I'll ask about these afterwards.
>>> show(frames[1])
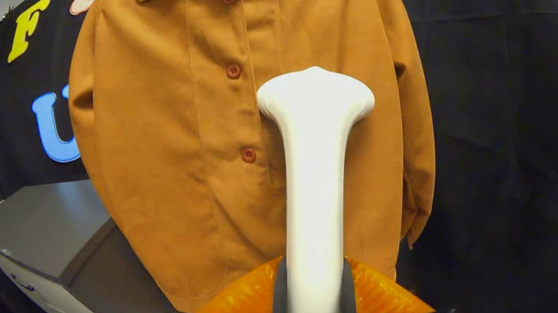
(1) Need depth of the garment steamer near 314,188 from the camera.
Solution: Depth: 131 millimetres.
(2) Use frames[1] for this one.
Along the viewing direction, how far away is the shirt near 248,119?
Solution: I'd say 260 millimetres.
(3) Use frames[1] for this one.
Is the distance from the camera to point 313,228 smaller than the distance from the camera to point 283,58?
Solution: Yes.
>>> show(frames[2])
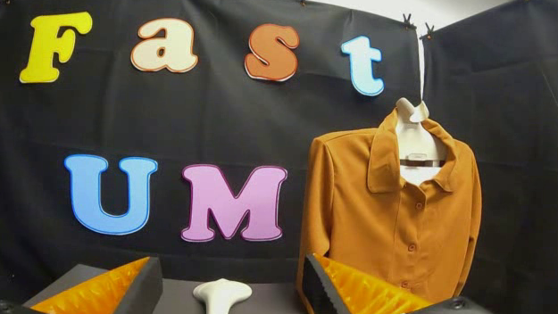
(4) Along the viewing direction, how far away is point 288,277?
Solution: Approximately 1051 millimetres.
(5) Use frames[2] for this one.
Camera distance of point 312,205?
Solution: Somewhere near 508 millimetres.
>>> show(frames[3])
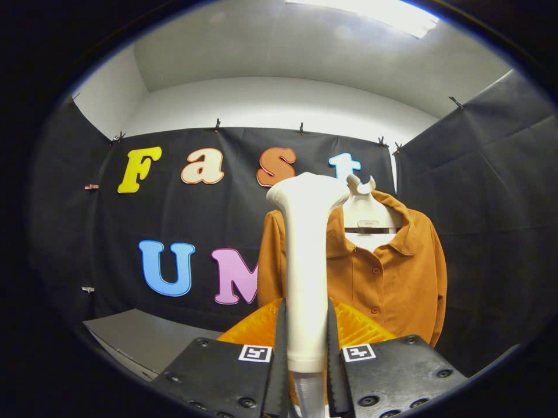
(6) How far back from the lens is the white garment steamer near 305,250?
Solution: It's roughly 129 millimetres from the lens.
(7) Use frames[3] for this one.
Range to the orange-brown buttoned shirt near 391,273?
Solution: Its depth is about 299 millimetres.
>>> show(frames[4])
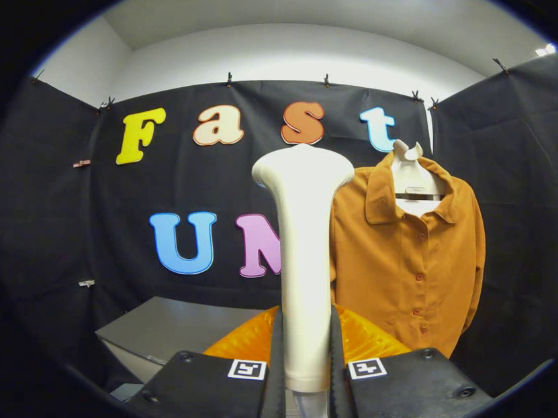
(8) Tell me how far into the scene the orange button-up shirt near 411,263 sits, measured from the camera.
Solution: I'd say 369 millimetres.
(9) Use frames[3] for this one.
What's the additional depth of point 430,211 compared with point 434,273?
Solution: Roughly 479 millimetres.
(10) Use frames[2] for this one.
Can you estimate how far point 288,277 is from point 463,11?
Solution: Looks like 2060 millimetres.
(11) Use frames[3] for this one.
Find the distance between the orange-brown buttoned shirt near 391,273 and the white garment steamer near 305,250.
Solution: About 279 millimetres.
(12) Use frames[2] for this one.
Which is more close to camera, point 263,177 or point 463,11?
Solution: Pretty sure it's point 263,177.
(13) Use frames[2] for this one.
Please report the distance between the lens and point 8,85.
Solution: Maybe 696 millimetres.
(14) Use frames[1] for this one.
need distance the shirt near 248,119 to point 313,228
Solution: 170 millimetres or so.
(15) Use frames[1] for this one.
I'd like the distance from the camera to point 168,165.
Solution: About 269 millimetres from the camera.
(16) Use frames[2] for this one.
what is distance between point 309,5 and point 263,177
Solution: Roughly 833 millimetres.
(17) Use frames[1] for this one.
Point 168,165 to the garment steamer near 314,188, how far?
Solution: Just about 200 millimetres.
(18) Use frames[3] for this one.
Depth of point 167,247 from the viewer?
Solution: Its depth is about 805 millimetres.
